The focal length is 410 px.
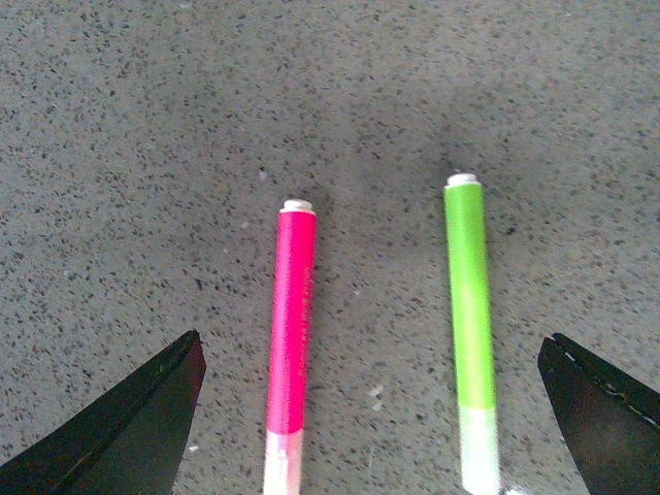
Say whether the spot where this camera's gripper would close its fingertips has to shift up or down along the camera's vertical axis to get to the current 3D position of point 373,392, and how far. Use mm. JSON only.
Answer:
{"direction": "down", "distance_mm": 37}

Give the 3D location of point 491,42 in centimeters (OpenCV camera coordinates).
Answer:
(7.3, -9.5, 18.5)

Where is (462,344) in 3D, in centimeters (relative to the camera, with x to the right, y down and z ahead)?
(5.3, 3.7, 16.5)

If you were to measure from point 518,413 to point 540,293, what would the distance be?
0.05 m

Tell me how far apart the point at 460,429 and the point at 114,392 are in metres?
0.14

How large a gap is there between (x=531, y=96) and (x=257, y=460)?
20.0 cm

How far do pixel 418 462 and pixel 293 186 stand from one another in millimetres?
130

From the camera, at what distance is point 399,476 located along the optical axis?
0.17 metres

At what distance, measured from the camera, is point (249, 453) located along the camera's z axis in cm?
17.5

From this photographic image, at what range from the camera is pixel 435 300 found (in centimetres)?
17.6

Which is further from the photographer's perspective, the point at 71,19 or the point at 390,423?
the point at 71,19

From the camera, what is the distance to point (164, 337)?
180 millimetres

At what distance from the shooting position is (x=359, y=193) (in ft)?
0.60

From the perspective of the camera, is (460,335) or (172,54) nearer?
(460,335)

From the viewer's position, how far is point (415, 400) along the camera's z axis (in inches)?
6.82

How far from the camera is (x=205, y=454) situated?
0.18m

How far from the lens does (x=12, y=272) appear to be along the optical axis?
0.610 feet

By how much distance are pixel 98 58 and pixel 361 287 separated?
16.4 cm

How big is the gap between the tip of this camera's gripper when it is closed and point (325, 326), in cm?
7.8

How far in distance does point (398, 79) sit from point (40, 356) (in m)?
0.20

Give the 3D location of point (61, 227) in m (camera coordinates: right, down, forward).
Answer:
(-0.124, -0.012, 0.187)

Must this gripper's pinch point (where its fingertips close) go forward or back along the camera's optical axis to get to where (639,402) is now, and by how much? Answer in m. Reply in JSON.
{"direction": "back", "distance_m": 0.028}

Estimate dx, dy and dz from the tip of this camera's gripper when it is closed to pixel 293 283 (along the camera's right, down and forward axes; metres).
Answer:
(-0.023, -0.010, 0.067)

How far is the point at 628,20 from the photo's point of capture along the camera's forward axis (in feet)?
0.60
